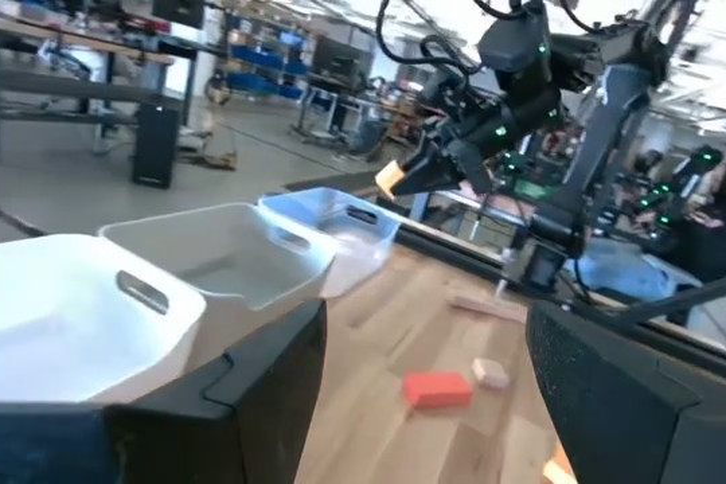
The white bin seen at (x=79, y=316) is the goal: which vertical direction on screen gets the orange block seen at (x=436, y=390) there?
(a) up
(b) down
a
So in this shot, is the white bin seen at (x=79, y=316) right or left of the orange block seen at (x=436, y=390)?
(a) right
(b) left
b
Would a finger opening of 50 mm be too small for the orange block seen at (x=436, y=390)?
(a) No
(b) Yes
a
